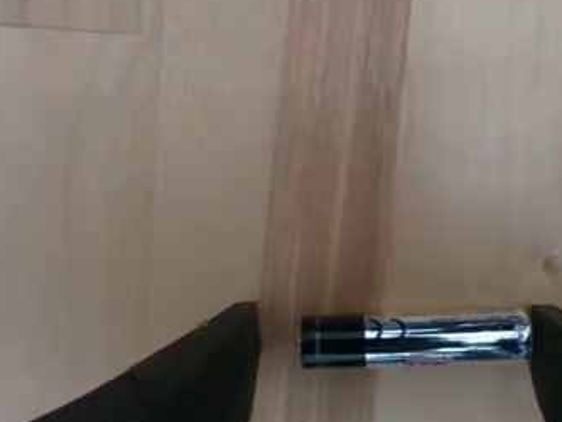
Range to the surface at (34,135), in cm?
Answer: 10.4 cm
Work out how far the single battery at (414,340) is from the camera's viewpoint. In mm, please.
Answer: 96 mm
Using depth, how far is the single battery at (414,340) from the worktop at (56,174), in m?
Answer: 0.071 m
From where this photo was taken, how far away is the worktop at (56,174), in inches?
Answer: 4.1 in
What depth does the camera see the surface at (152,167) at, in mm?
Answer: 102 mm
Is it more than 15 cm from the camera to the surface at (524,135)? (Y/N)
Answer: N
